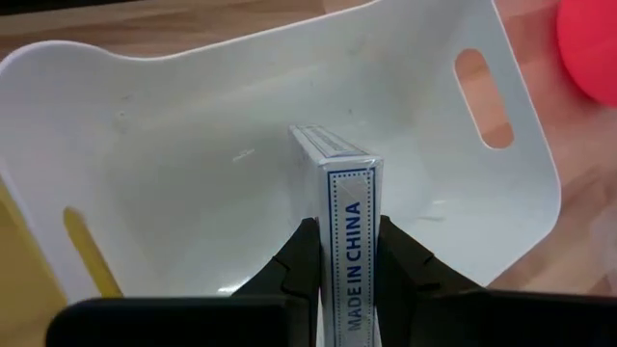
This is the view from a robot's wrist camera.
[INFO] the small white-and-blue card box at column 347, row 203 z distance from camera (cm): 7.8
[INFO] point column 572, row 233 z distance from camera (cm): 26.7
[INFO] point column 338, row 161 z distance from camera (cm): 7.6
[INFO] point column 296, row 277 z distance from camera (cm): 6.5
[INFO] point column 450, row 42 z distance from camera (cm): 17.0
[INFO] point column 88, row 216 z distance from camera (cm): 14.1
